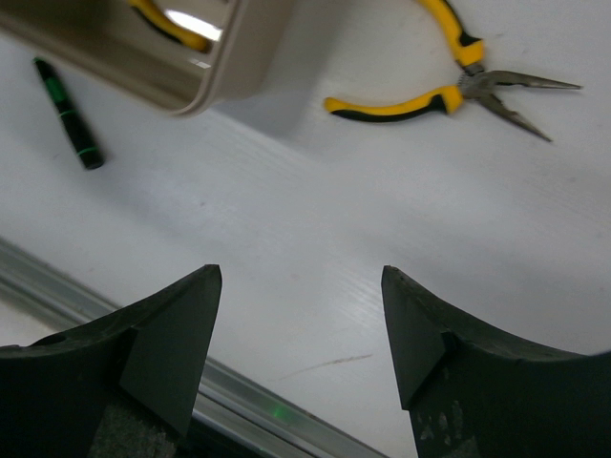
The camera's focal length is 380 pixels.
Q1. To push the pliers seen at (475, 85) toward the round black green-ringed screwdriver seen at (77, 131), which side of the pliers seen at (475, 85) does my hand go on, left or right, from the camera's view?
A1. right

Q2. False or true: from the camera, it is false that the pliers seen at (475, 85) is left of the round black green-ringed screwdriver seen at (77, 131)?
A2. true

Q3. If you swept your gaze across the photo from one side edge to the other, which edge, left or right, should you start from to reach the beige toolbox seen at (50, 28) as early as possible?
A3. left

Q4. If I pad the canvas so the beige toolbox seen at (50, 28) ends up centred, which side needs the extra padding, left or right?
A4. left

